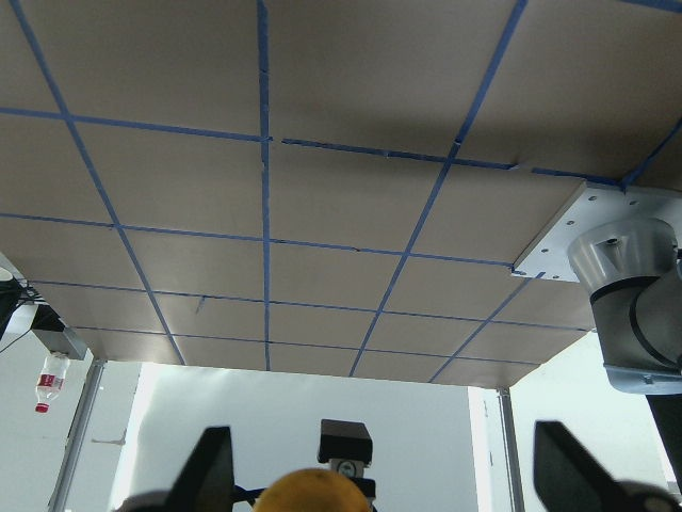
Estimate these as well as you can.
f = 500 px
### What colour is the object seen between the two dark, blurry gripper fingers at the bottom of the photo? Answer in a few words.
Bright orange

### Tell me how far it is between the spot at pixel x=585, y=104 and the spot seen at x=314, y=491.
517 mm

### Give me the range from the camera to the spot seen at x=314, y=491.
232 mm

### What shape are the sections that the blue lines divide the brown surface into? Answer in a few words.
Four-sided, roughly rectangular

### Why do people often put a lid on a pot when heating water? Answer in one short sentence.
A lid traps heat so the water boils sooner.

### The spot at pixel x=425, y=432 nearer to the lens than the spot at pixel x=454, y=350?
no

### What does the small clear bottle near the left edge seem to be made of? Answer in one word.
Plastic

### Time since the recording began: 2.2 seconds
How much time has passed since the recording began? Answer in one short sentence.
2.2 seconds have passed since the recording began.

